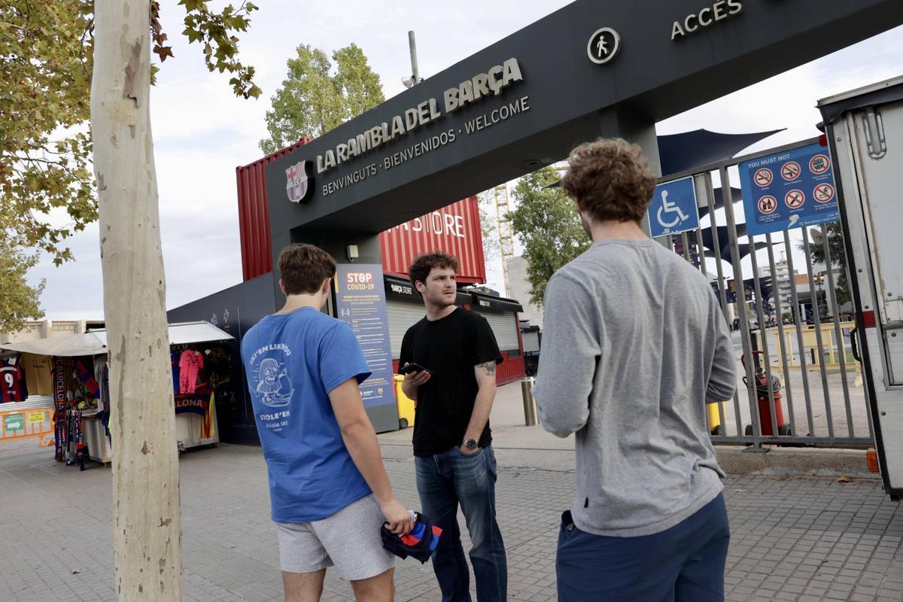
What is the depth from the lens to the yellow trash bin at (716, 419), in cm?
709.8
